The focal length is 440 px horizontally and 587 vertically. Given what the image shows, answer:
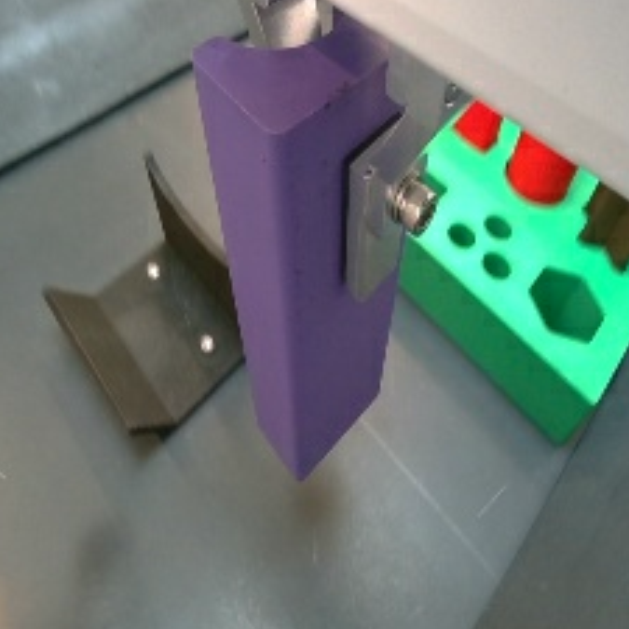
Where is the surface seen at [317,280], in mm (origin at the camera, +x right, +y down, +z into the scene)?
(1, -8, 147)

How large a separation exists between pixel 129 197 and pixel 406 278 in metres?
0.267

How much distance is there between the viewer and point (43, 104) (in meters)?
0.442

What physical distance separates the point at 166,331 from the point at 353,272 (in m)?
0.233

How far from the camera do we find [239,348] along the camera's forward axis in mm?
336

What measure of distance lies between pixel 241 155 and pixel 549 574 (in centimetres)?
24.9

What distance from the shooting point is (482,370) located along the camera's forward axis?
0.339 m

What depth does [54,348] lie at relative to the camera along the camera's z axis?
0.341m

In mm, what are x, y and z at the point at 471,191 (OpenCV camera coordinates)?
(129, -76, 359)

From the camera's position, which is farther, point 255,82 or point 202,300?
point 202,300

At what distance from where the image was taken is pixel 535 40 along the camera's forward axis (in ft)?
0.207

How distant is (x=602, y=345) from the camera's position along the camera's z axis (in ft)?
0.959

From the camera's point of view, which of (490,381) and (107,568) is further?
(490,381)

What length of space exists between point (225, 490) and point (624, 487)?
25.2 cm

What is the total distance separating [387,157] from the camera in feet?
0.402

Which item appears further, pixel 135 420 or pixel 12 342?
pixel 12 342

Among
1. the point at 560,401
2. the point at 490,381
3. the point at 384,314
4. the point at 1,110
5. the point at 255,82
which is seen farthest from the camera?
the point at 1,110

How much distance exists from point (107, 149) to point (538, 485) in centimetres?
45.4

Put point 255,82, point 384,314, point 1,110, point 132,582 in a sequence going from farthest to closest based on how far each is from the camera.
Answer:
point 1,110 → point 132,582 → point 384,314 → point 255,82

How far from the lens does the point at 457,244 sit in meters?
0.354

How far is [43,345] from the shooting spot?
0.342 meters

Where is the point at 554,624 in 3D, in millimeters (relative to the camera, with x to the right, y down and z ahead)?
(128, 124, 226)

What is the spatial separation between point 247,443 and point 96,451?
0.345ft
